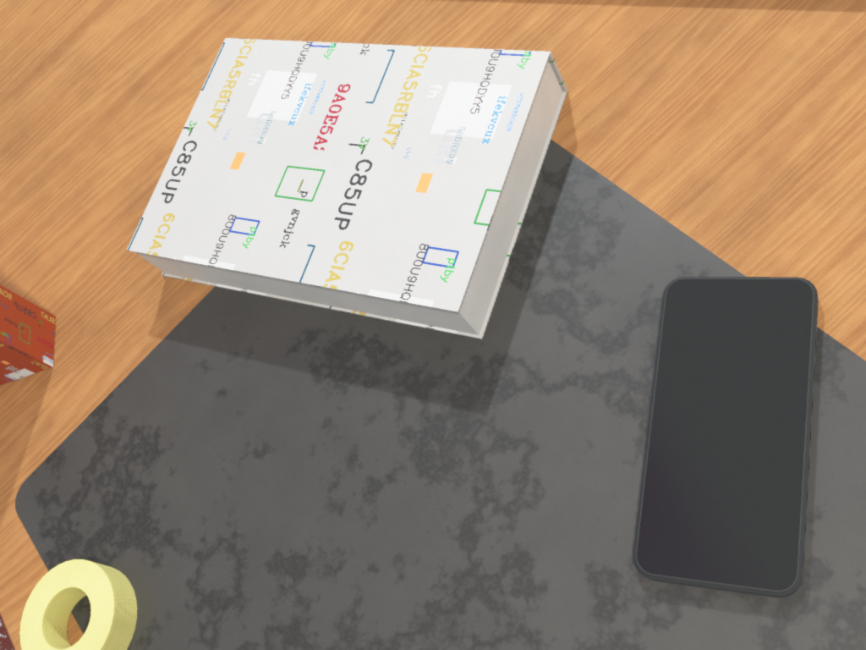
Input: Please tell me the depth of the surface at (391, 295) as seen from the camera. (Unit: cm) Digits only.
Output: 49.8
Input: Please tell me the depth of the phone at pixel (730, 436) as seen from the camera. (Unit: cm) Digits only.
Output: 43.2
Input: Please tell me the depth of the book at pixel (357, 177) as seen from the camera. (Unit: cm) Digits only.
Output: 53.8
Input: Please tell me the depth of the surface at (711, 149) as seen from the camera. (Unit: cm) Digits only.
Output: 50.2
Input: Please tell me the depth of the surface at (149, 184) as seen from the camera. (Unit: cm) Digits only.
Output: 65.4
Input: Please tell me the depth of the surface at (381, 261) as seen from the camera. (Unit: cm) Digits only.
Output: 50.9
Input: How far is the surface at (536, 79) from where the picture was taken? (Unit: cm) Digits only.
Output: 51.7
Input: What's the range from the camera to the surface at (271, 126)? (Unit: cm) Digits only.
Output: 58.0
